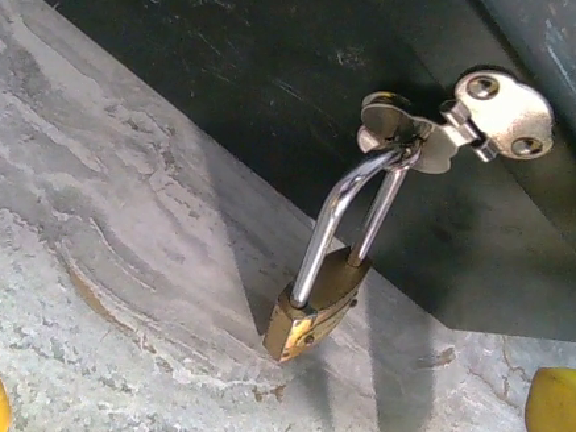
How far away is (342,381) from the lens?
0.554 feet

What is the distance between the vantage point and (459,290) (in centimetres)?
16.7

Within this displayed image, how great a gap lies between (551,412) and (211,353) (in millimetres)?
81

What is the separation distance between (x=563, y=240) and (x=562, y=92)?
4.2cm

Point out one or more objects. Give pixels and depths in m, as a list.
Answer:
- padlock (318, 308): 0.132 m

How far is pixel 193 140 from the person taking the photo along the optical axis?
139 millimetres

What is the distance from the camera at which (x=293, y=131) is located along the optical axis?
12.4 centimetres

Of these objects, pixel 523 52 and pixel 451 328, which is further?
pixel 451 328

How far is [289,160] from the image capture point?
0.138m

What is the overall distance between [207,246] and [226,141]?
0.029 meters

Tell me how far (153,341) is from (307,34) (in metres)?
0.082

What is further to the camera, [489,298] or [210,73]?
[489,298]

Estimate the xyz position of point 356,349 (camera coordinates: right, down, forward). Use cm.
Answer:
(2.2, 4.4, 17.4)

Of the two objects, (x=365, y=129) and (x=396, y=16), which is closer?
(x=396, y=16)

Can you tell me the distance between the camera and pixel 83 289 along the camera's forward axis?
117 mm

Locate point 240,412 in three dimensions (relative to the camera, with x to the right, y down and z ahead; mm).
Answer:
(-13, 54, 143)

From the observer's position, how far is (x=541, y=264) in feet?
0.426

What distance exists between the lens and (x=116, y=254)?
0.404 feet
